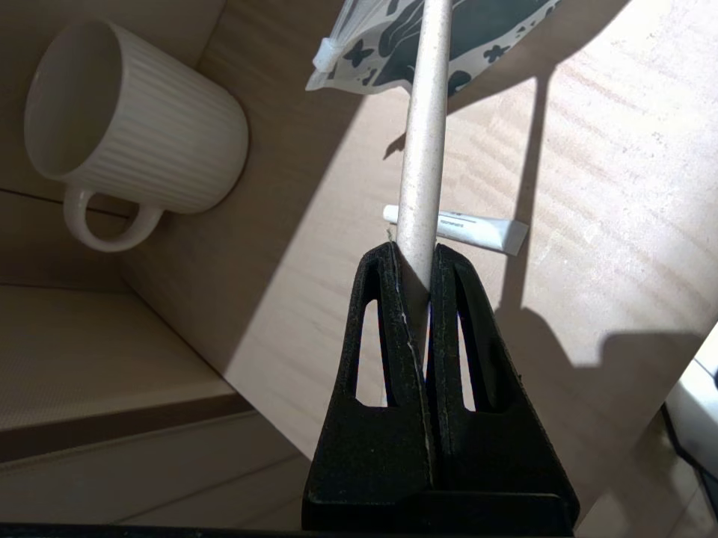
Query: How far back from the lens is the pale toothbrush at 425,134?
Result: 12.5 centimeters
Query: Quick one: depth of the small toothpaste tube at 468,228?
Result: 24.1 centimeters
Query: I want to know how far the spot at 515,340 is from the camera.
Result: 22.9 centimeters
Query: distance from the small toothpaste tube at 468,228 to the pale toothbrush at 425,134?
Result: 12.3 centimeters
Query: dist the spot at 269,250 to the spot at 515,340?
Result: 15.8 centimeters
